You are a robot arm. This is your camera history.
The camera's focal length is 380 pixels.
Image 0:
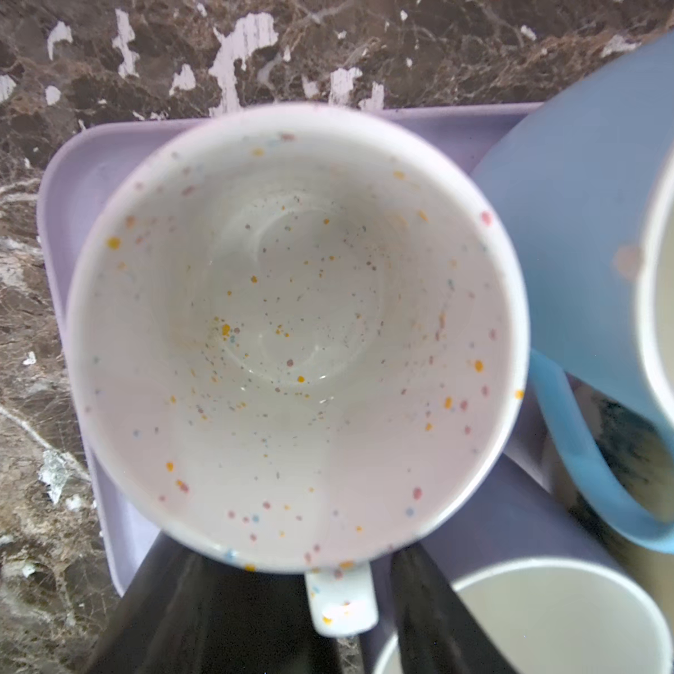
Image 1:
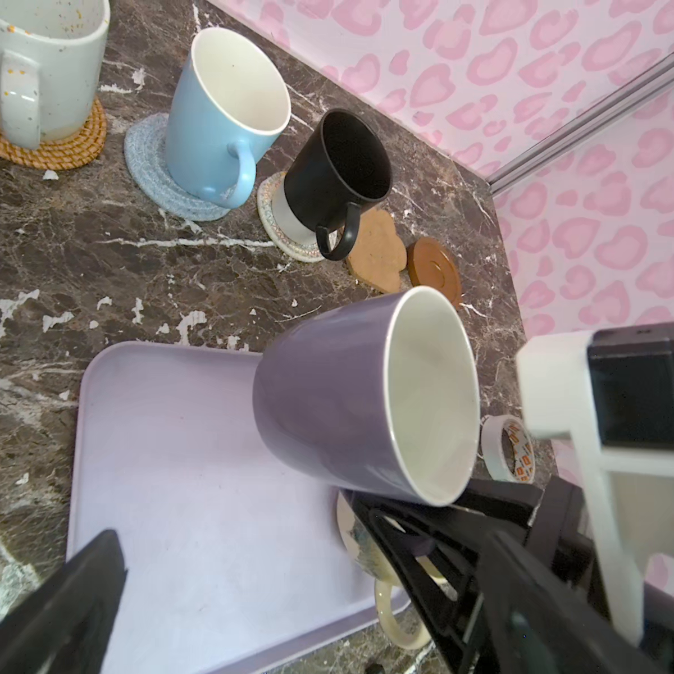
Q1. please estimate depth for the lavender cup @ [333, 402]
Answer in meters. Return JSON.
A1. {"estimate_m": 0.15}

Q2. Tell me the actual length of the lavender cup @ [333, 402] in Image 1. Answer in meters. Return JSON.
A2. {"estimate_m": 0.11}

